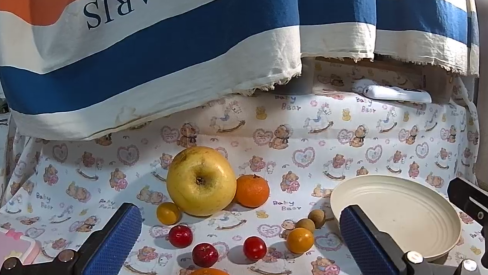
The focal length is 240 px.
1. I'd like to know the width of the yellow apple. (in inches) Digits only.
3.2
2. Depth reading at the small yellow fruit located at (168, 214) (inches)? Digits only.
10.4
